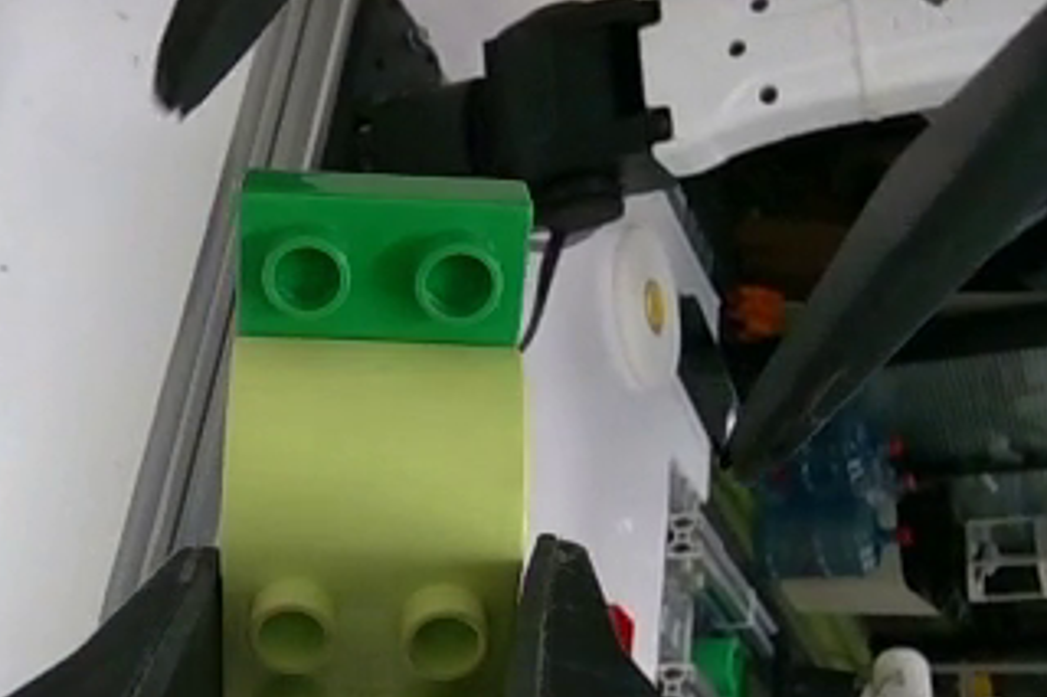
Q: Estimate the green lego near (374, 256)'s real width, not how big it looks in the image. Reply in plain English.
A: The estimated width of the green lego near (374, 256) is 2 centimeters.
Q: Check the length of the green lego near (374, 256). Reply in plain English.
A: Physically, the green lego near (374, 256) is about 3 centimeters in length.
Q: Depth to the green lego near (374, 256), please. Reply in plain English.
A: In camera coordinates, the green lego near (374, 256) has a depth of 14 centimeters.
